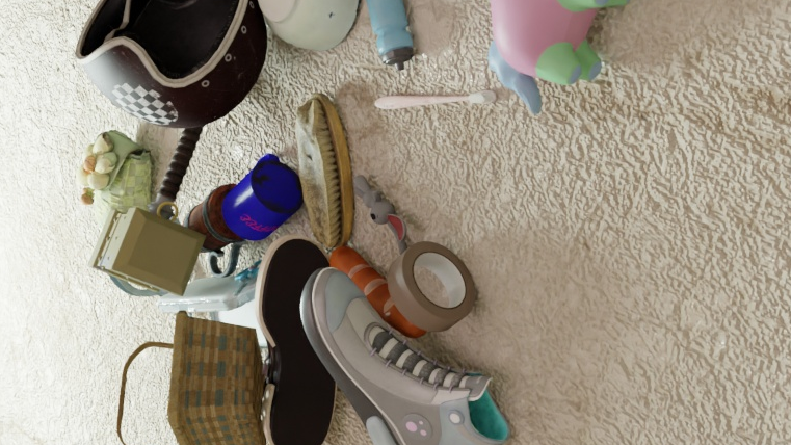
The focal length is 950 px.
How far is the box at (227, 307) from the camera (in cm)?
134.5
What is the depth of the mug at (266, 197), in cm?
126.6
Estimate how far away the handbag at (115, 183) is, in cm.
155.7
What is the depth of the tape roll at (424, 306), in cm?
101.7
